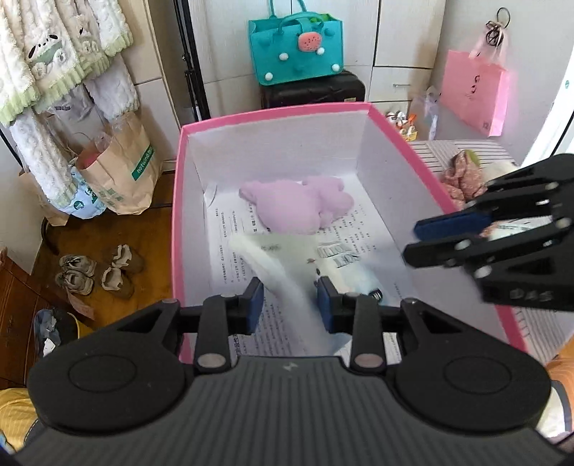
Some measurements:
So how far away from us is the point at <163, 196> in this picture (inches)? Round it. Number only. 46
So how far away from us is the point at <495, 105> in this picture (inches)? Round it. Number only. 25
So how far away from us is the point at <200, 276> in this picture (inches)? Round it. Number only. 8
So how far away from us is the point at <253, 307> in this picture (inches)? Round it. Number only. 5
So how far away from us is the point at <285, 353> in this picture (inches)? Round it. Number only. 8
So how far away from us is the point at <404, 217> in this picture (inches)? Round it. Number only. 10
